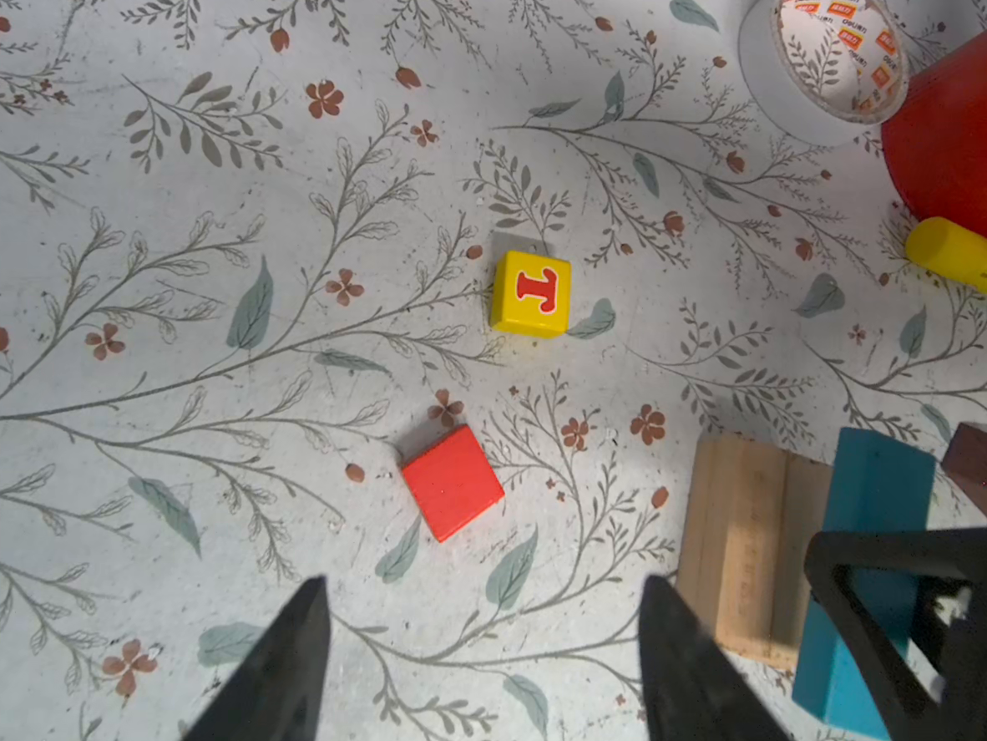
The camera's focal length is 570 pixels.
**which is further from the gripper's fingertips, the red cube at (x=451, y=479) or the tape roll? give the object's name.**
the tape roll

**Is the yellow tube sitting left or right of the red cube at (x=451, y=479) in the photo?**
right

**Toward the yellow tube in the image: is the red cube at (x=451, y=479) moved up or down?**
up

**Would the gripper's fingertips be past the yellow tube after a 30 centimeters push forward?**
yes

